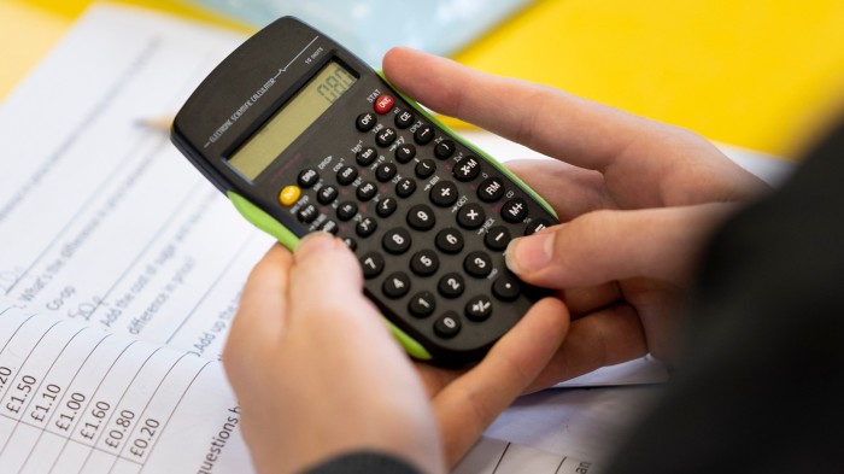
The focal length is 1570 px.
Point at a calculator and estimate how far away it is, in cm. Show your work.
Location: (367, 187)
Edge pixels: (218, 68), (522, 314)
Size in the image = √((522 − 218)² + (314 − 68)²) = 391 px
True size ≈ 12.7 cm
Depth = focal length × true size ÷ size in the image = 1570 × 12.7 ÷ 391 = 51.0 cm
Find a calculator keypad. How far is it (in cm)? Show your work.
Location: (422, 227)
Edge pixels: (347, 118), (507, 328)
Size in the image = √((507 − 347)² + (328 − 118)²) = 264 px
True size ≈ 8.4 cm
Depth = focal length × true size ÷ size in the image = 1570 × 8.4 ÷ 264 = 50.0 cm
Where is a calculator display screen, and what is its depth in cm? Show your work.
Location: (292, 120)
Edge pixels: (238, 170), (346, 69)
Size in the image = √((346 − 238)² + (170 − 69)²) = 148 px
True size ≈ 4.9 cm
Depth = focal length × true size ÷ size in the image = 1570 × 4.9 ÷ 148 = 52.0 cm
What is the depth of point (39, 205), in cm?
58.8
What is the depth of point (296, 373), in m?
0.43
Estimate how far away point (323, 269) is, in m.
0.46
